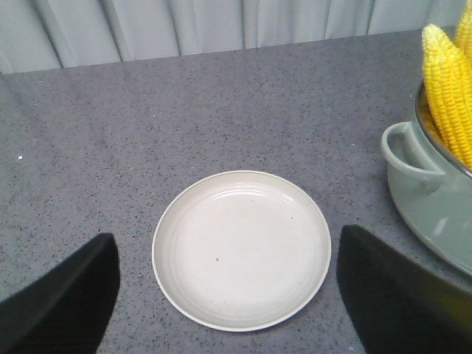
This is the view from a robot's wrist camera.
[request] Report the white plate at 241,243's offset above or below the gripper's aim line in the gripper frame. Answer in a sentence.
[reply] In gripper coordinates, the vertical correction needed to align with the white plate at 241,243 is 16.8 centimetres down.
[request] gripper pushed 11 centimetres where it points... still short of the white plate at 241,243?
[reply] yep
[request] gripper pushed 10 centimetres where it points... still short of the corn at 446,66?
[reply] yep
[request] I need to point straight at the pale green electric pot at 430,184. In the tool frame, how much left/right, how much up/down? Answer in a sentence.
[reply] The sideways and vertical offset from the gripper's axis to the pale green electric pot at 430,184 is 18.5 centimetres to the right and 6.9 centimetres down.
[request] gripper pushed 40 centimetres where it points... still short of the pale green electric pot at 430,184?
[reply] nope
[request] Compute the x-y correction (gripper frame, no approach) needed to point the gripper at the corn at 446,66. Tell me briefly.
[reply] Roughly 20.2 centimetres to the right and 2.9 centimetres up.
